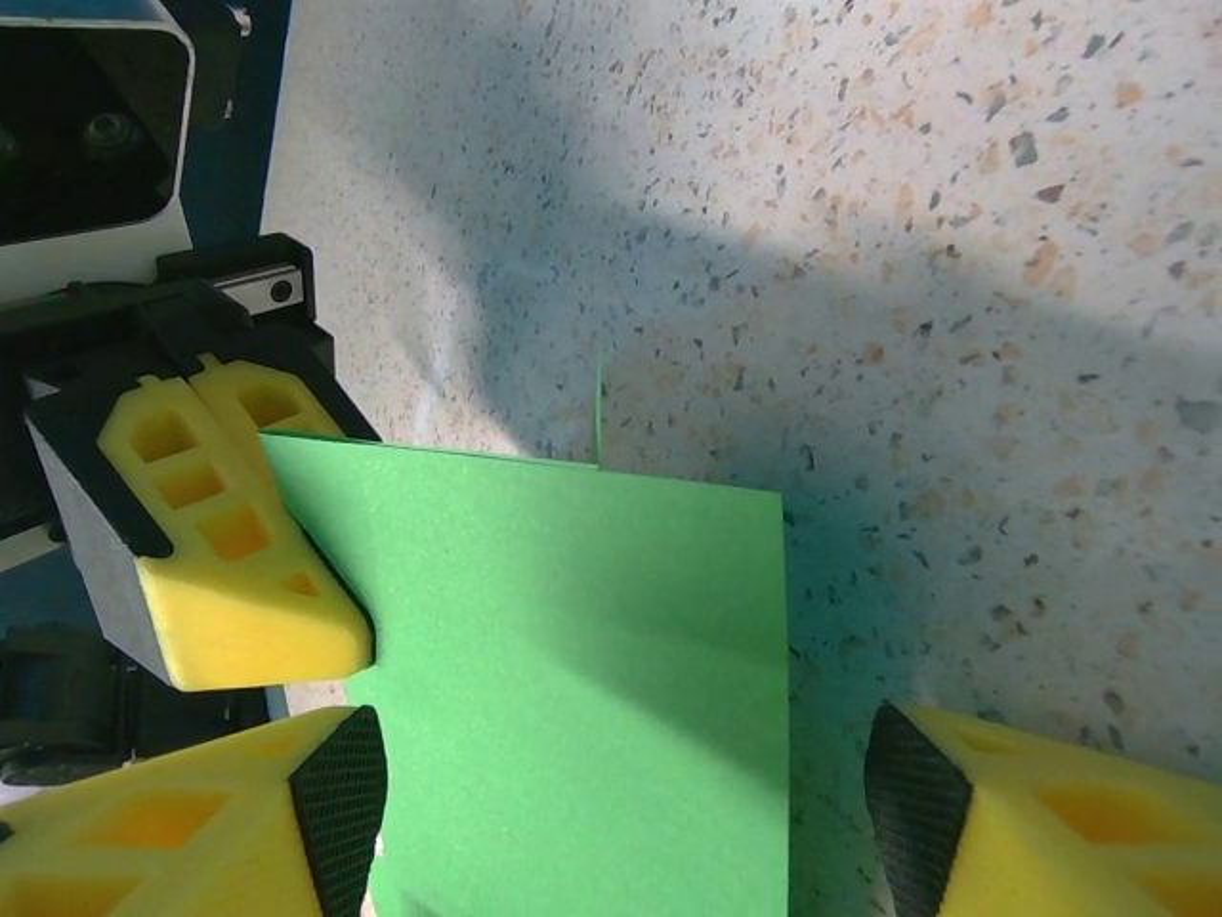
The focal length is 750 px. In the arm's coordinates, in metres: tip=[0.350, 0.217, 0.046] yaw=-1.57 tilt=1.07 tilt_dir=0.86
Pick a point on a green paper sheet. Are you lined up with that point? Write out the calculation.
Green paper sheet: at (579, 679)
Spot straight below the gripper: (668, 736)
Error right in the image: about -0.012 m
Error up in the image: about 0.006 m
Image right, in the arm's axes = (cos(yaw), sin(yaw)) = (cos(-1.57), sin(-1.57)) = (0.001, -1.000)
Image up, in the arm's axes = (-sin(yaw), cos(yaw)) = (1.000, 0.001)
Move = error right * image right + error up * image up = -0.012 * (0.001, -1.000) + 0.006 * (1.000, 0.001) = (0.006, 0.012) m
New position = tip + move = (0.350, 0.217) + (0.006, 0.012) = (0.356, 0.229) m
Distance to move = sqrt(0.006^2 + 0.012^2) = 0.013 m
Lined up (within 0.02 m)? 0.013 < 0.02, so yes
